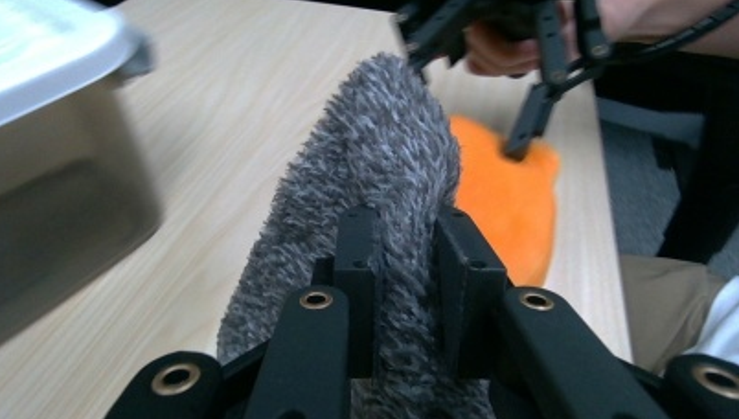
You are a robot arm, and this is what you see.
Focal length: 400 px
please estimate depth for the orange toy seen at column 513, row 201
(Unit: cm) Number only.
18.3
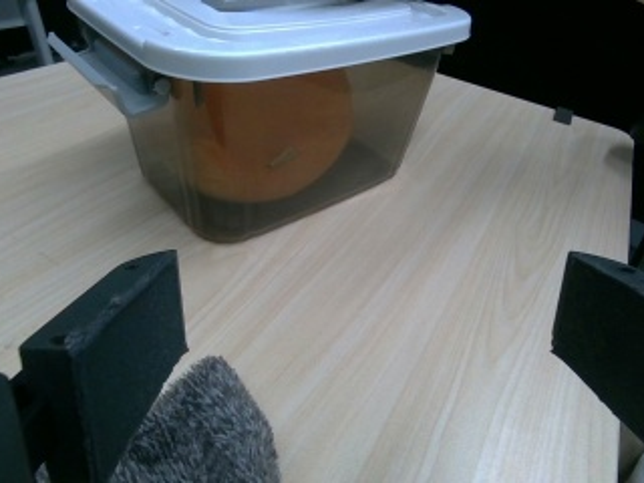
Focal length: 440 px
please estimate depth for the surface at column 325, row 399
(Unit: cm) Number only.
21.9
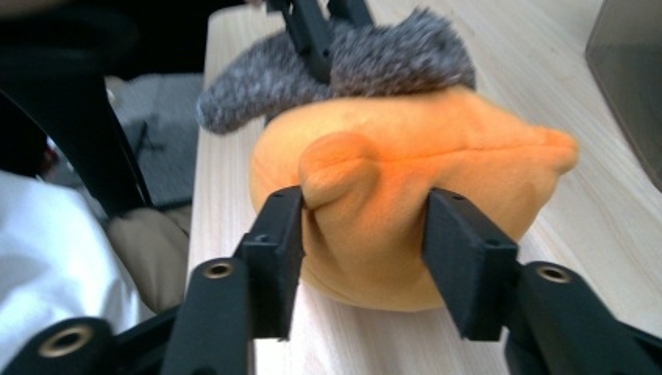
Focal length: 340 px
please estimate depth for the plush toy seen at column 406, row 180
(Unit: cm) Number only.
10.2
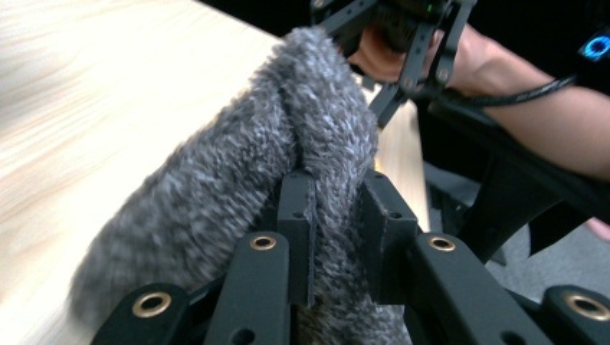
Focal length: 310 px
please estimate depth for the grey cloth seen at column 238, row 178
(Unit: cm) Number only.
9.2
